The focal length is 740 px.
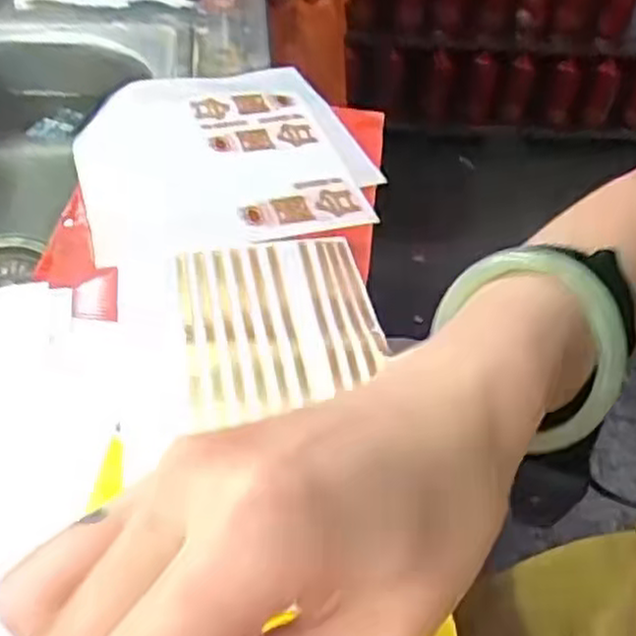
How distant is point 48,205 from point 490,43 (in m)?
1.39

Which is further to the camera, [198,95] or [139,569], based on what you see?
[198,95]

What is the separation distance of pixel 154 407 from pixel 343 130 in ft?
1.08

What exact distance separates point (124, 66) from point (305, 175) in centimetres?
29.1

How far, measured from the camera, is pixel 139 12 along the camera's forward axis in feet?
2.68

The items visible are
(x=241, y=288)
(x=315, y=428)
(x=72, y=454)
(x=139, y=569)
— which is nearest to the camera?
(x=139, y=569)

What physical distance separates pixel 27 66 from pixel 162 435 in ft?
1.72

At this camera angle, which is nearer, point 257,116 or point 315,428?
point 315,428

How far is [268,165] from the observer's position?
604 millimetres

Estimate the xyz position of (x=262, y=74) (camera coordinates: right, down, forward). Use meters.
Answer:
(-0.048, -0.214, 0.694)

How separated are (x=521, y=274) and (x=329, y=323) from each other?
20.8 centimetres

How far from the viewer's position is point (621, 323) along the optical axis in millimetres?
258

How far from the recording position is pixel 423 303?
61.48 inches

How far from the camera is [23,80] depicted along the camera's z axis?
77.6 centimetres

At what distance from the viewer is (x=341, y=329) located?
46.1 centimetres

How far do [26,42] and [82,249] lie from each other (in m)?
0.36

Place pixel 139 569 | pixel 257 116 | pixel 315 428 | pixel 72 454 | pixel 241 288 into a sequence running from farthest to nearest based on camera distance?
pixel 257 116, pixel 241 288, pixel 72 454, pixel 315 428, pixel 139 569

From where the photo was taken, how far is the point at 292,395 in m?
0.43

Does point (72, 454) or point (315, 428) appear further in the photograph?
point (72, 454)

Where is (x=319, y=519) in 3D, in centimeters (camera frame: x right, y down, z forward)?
(0.0, 4.1, 14.7)

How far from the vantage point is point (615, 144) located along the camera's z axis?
1.58 meters

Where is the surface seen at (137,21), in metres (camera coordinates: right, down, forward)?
(-0.181, -0.294, 0.794)

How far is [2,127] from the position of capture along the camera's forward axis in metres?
0.79
